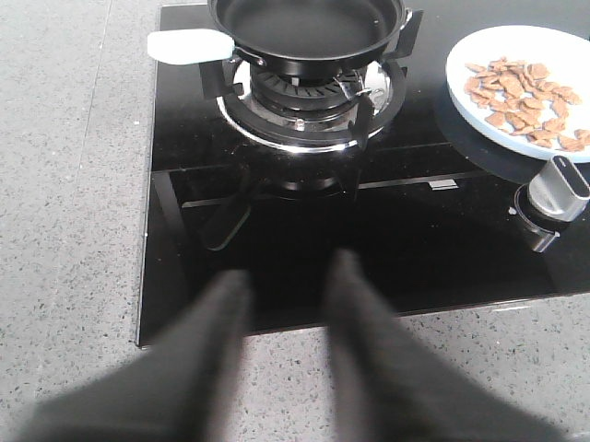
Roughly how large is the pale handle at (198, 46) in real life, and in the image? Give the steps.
Actual span: about 6.0 cm
Edges: (147, 49), (233, 44)
Span in the image = sqrt((233 - 147)^2 + (49 - 44)^2) = 86 px
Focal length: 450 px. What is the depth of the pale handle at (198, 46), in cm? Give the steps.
Distance = focal length * actual span / span in the image = 450 * 6.0 / 86 = 31.4 cm
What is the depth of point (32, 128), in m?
0.412
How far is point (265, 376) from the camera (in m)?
0.283
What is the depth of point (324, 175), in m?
0.380
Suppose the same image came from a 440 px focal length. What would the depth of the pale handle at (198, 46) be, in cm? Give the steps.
Distance = focal length * actual span / span in the image = 440 * 6.0 / 86 = 30.7 cm
